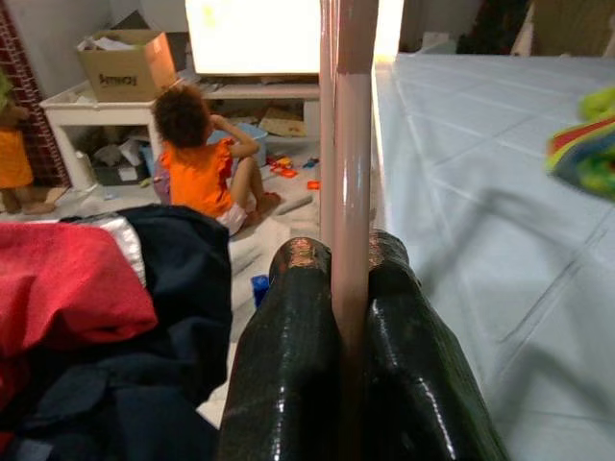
[INFO] 3D distance between the spot at <156, 390> and the spot at <239, 193> (cm): 109.7
[INFO] the spot at <419, 122> camera depth (cm): 39.0
[INFO] more distant: the spot at <256, 176> or the spot at <548, 268>: spot at <256, 176>
[INFO] the spot at <371, 36> z-depth (cm): 6.7
[INFO] est. distance the spot at <256, 176> to the spot at <548, 268> (cm): 128.4
